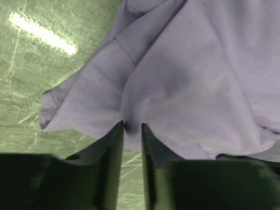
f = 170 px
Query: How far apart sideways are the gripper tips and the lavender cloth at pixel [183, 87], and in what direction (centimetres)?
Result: Looks like 4.8 centimetres right.
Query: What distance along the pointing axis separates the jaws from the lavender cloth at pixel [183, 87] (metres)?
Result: Still 0.037 metres.
